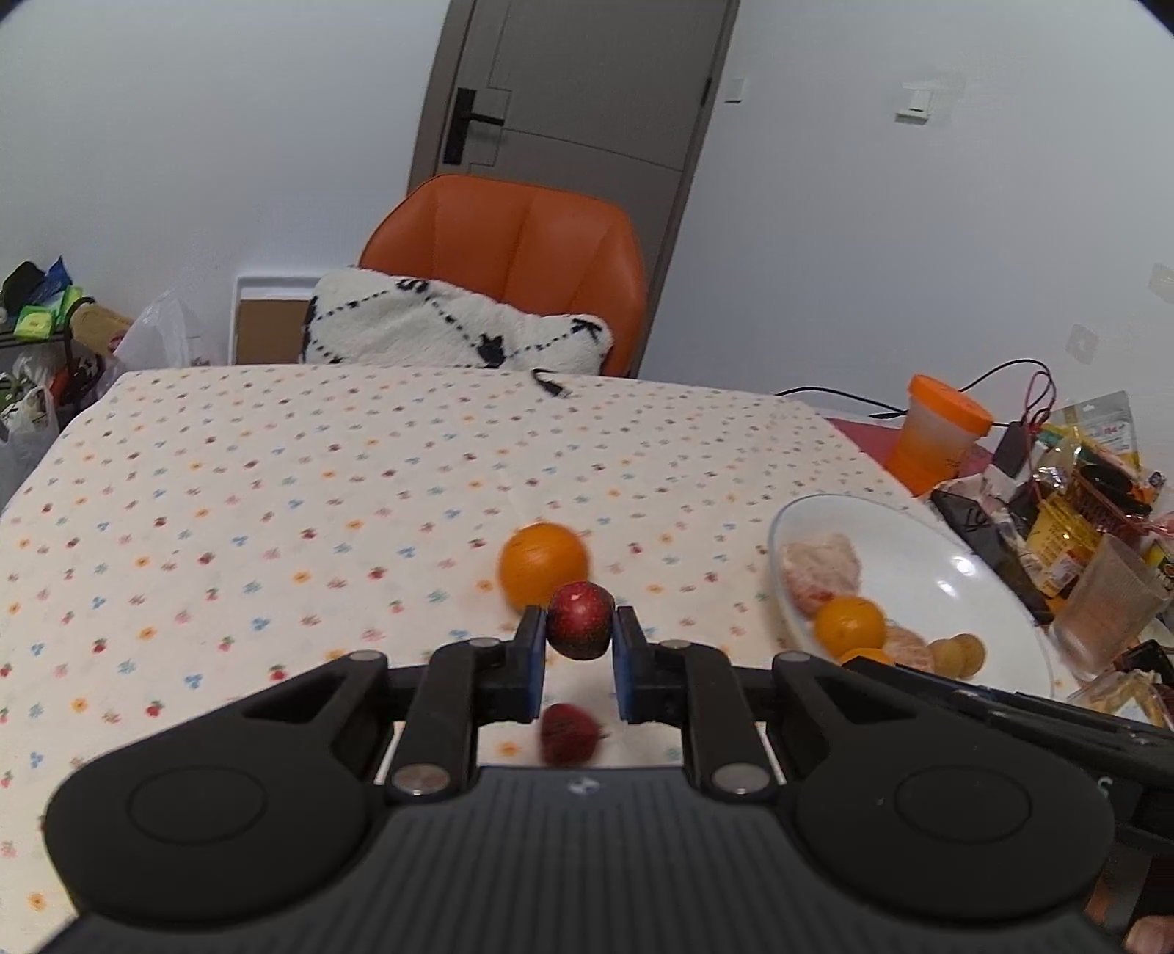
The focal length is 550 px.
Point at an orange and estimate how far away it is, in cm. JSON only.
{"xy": [544, 558], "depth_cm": 23.5}
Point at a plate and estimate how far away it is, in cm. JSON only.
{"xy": [919, 574], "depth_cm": 32.4}
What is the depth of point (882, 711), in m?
0.077
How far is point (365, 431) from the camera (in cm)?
35.2
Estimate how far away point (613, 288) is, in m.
0.831
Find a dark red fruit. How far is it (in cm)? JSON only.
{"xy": [580, 610], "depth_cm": 14.7}
